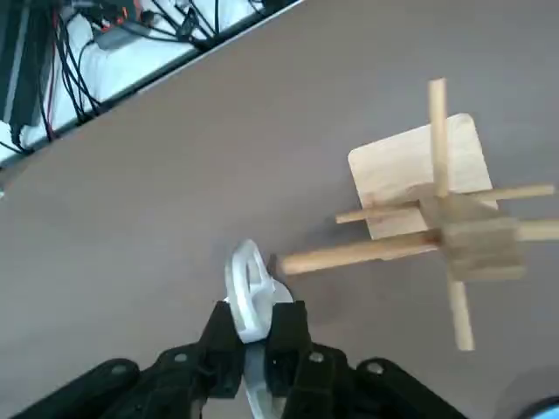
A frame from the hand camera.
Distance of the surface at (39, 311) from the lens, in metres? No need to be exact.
About 0.72 metres from the camera.
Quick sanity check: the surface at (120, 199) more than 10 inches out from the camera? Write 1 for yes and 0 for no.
1
